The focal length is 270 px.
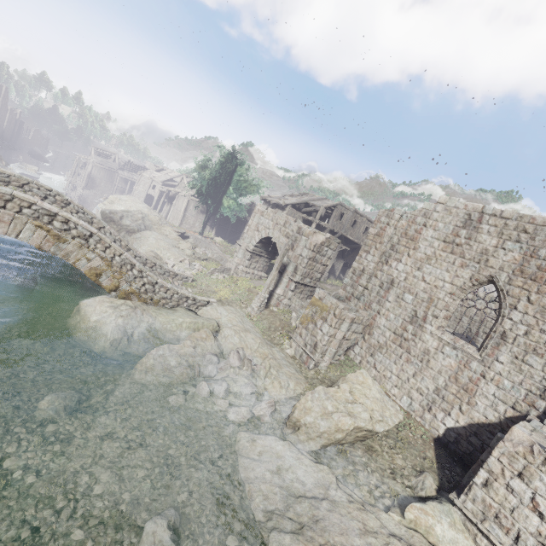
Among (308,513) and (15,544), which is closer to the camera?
(15,544)

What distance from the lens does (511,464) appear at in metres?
7.62

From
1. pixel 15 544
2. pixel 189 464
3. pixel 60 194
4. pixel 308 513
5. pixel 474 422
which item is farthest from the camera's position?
pixel 60 194

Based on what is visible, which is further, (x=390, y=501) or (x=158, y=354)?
(x=158, y=354)

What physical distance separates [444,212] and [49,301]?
19.5 metres

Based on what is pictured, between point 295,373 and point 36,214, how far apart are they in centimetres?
1260

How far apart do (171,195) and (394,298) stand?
151 feet

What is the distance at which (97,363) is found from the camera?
1055 centimetres

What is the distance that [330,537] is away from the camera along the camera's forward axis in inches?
262

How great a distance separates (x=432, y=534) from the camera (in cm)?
745

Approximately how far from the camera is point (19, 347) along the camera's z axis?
989 cm

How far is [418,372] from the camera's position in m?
12.5

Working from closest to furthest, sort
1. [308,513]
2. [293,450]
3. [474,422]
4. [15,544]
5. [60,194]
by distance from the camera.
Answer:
1. [15,544]
2. [308,513]
3. [293,450]
4. [474,422]
5. [60,194]

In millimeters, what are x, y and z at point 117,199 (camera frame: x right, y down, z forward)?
(-22830, -10821, 40031)

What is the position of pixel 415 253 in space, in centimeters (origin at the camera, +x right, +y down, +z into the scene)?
(721, -97, 1378)

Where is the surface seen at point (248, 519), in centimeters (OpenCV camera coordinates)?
(-63, 639, 709)

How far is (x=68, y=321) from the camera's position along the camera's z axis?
12281 mm

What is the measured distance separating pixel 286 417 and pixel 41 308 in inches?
467

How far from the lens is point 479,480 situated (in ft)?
26.3

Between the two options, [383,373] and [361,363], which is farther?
[361,363]

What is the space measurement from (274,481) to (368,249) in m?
11.8

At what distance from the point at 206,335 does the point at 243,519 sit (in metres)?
7.63

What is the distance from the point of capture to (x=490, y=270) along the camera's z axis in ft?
37.4
